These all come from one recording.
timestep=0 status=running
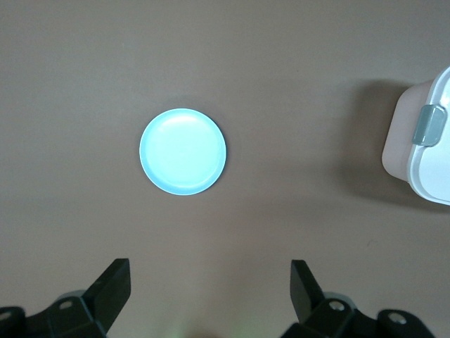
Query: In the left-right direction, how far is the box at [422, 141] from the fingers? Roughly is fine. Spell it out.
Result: Thirty-two centimetres right.
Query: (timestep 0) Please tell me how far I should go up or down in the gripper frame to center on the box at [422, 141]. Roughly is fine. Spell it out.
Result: Nine centimetres up.
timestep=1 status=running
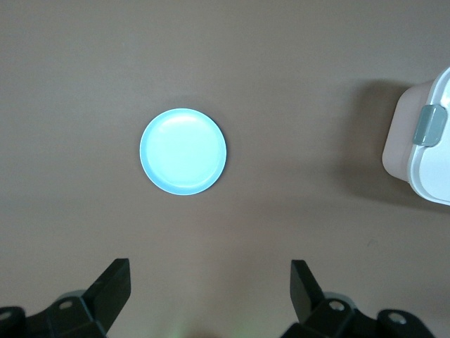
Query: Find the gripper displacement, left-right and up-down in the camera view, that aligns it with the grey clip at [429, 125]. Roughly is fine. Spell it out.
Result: Thirty-three centimetres right and eleven centimetres up.
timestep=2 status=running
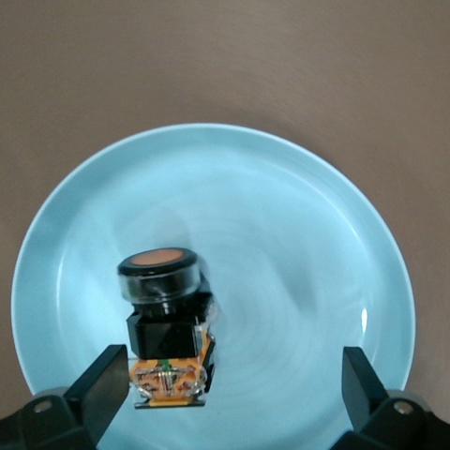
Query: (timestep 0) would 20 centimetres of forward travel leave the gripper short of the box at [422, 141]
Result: Yes.
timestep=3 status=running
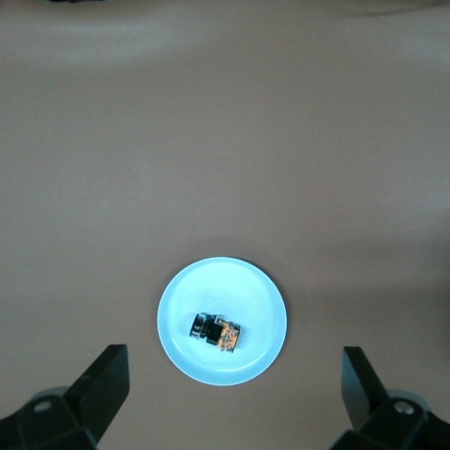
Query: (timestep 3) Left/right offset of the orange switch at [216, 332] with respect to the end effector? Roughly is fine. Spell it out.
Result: Five centimetres left.
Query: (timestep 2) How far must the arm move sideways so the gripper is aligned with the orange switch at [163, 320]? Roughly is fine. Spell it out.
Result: Three centimetres left.
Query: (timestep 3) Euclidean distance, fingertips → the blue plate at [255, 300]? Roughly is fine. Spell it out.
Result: Thirty-seven centimetres.
